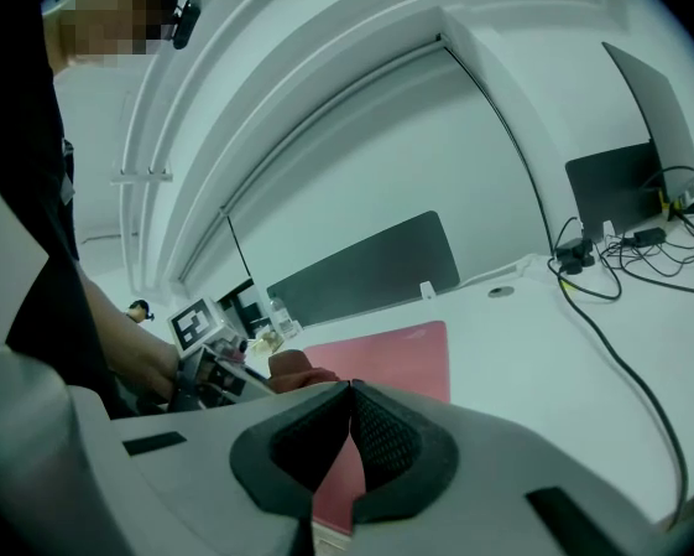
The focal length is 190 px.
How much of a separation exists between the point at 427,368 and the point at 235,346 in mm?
292

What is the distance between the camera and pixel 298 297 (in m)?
0.795

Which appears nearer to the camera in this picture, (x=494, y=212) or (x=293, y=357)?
(x=293, y=357)

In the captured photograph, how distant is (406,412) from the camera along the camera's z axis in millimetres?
68

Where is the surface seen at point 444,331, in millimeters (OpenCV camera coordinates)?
(200, 108, 347)

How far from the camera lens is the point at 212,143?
2.889ft

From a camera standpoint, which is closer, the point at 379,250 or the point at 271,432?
the point at 271,432

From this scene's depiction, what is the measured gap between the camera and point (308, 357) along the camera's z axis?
515 mm

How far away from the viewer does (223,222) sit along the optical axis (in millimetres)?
1382

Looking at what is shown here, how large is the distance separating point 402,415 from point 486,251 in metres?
0.831

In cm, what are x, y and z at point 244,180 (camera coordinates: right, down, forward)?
(-71.7, -68.5, 114.2)

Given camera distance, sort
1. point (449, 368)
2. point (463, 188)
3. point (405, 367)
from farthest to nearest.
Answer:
point (463, 188)
point (405, 367)
point (449, 368)

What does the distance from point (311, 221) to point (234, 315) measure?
76.9cm

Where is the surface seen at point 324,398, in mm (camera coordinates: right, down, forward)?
(-12, 63, 88)

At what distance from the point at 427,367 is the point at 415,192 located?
0.708m

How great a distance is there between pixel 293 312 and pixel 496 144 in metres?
1.129

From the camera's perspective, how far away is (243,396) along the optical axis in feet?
0.553

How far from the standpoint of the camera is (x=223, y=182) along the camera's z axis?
1.076 m

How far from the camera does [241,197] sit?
121.5 centimetres

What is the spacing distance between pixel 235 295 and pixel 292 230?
4.588 ft

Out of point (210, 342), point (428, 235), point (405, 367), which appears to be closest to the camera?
point (210, 342)

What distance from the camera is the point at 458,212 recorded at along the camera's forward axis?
2.225 ft

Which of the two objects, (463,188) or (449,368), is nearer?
(449,368)
